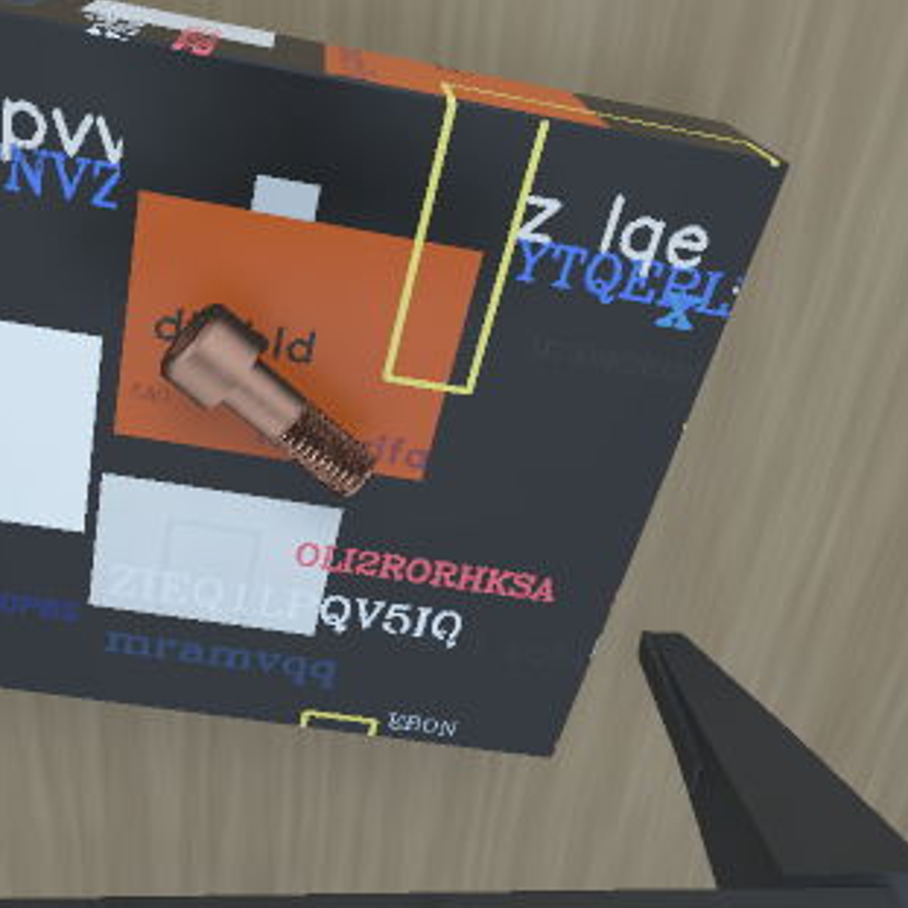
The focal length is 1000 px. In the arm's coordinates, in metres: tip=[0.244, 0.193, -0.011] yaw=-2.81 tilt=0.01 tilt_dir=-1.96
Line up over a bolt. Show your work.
Bolt: at (261, 398)
Spot straight below the gripper: (300, 436)
Gap right in the image ≈ -0.008 m
Gap up in the image ≈ 0.009 m
Image right, in the arm's axes = (cos(yaw), sin(yaw)) = (cos(-2.81), sin(-2.81)) = (-0.946, -0.326)
Image up, in the arm's axes = (-sin(yaw), cos(yaw)) = (0.326, -0.946)
Move = gap right × image right + gap up × image up = -0.008 × (-0.946, -0.326) + 0.009 × (0.326, -0.946) = (0.011, -0.006) m
New position = tip + move = (0.244, 0.193) + (0.011, -0.006) = (0.255, 0.187) m
Length of the move = √(0.011² + (-0.006)²) = 0.013 m
Lined up already (within 0.02 m)? 0.013 < 0.02, so yes
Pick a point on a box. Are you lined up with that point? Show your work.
Box: at (369, 281)
Spot straight below the gripper: (300, 436)
Gap right in the image ≈ 0.015 m
Gap up in the image ≈ 0.028 m
Image right, in the arm's axes = (cos(yaw), sin(yaw)) = (cos(-2.81), sin(-2.81)) = (-0.946, -0.326)
Image up, in the arm's axes = (-sin(yaw), cos(yaw)) = (0.326, -0.946)
Move = gap right × image right + gap up × image up = 0.015 × (-0.946, -0.326) + 0.028 × (0.326, -0.946) = (-0.005, -0.031) m
New position = tip + move = (0.244, 0.193) + (-0.005, -0.031) = (0.239, 0.162) m
Length of the move = √((-0.005)² + (-0.031)²) = 0.031 m
Lined up (within 0.02 m)? 0.031 ≥ 0.02, so no
